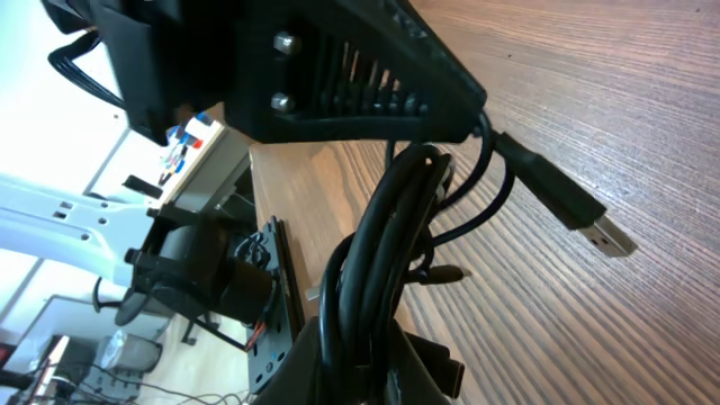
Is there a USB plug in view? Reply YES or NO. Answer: YES
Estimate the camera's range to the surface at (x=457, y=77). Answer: 107 millimeters
